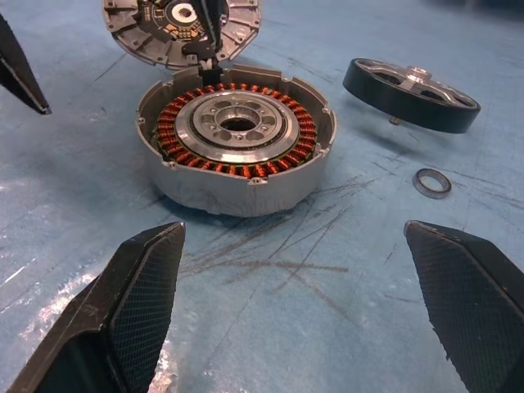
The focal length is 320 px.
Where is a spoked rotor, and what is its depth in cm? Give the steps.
Position in the image: (410, 95)
Edges: (346, 72), (476, 116)
Span in the image = √((476 - 346)² + (116 - 72)²) = 137 px
Real span ≈ 7.9 cm
Distance from the camera = focal length × real span / span in the image = 320 × 7.9 / 137 = 18.5 cm
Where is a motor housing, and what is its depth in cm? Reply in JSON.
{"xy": [237, 144], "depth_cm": 14.7}
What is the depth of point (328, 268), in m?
0.141
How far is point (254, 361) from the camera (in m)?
0.114
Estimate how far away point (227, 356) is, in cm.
11.4
